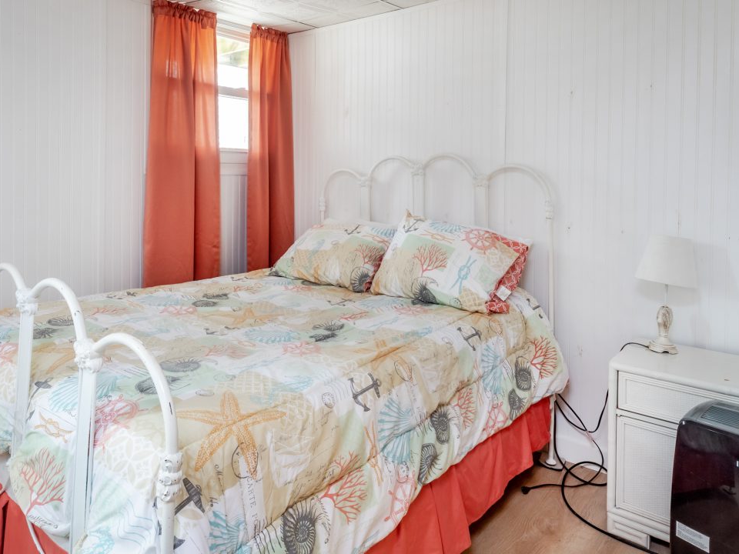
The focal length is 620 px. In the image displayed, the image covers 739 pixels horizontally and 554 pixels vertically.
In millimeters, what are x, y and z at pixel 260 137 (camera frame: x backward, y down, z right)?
(-3370, -772, -604)

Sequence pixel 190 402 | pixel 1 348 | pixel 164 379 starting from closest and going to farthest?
pixel 164 379 < pixel 190 402 < pixel 1 348

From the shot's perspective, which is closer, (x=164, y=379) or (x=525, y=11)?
(x=164, y=379)

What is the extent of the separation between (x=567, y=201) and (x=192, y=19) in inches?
77.8

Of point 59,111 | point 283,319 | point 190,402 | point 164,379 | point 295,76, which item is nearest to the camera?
point 164,379

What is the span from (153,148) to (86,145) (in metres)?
0.30

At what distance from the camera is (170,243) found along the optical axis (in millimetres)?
2965

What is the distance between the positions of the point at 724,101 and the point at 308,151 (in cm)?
206

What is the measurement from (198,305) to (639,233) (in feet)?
5.71

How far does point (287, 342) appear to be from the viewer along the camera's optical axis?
1825mm

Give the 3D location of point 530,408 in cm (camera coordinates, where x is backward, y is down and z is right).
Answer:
(-249, 52, 63)

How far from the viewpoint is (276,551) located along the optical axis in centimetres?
127

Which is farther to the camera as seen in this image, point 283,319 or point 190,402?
point 283,319

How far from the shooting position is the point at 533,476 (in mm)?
2578

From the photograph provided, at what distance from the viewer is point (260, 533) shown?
1245mm

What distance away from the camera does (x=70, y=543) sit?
1230 mm

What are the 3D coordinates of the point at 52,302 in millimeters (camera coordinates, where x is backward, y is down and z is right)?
(-2215, 93, -1174)

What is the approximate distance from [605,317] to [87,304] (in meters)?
2.05

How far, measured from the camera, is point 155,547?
1.05 meters

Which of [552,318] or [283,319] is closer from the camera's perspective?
[283,319]

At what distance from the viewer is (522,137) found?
9.02ft

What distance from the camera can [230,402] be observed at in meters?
1.33

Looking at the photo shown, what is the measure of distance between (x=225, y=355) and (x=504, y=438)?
1.15 m
